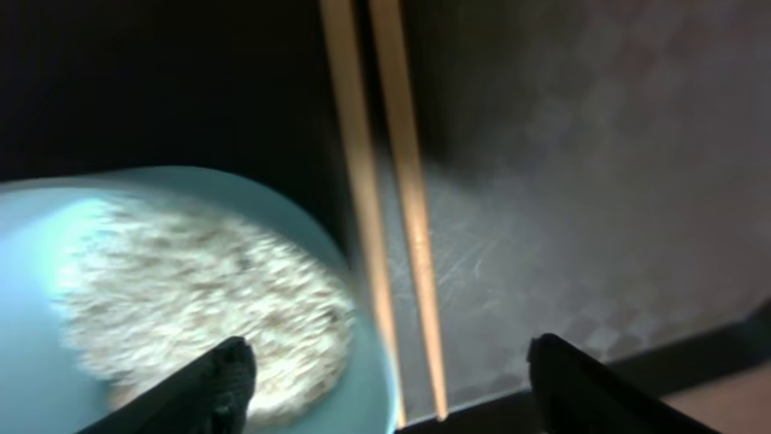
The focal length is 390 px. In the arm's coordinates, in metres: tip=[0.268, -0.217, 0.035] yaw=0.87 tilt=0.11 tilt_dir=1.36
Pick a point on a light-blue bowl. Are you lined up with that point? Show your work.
Light-blue bowl: at (52, 397)
Where the gripper would land: (372, 265)
Gap right in the picture ≈ -0.101 m
Gap up in the picture ≈ -0.031 m
Picture right, in the arm's axes = (cos(yaw), sin(yaw)) = (cos(0.87), sin(0.87)) = (0.645, 0.764)
Picture up, in the arm's axes = (-sin(yaw), cos(yaw)) = (-0.764, 0.645)
Move = gap right × picture right + gap up × picture up = -0.101 × (0.645, 0.764) + (-0.031) × (-0.764, 0.645) = (-0.041, -0.097) m
Goal = tip + move = (0.268, -0.217) + (-0.041, -0.097) = (0.227, -0.314) m
Distance to move = √((-0.041)² + (-0.097)²) = 0.105 m
Lined up (within 0.02 m)? 0.105 ≥ 0.02, so no
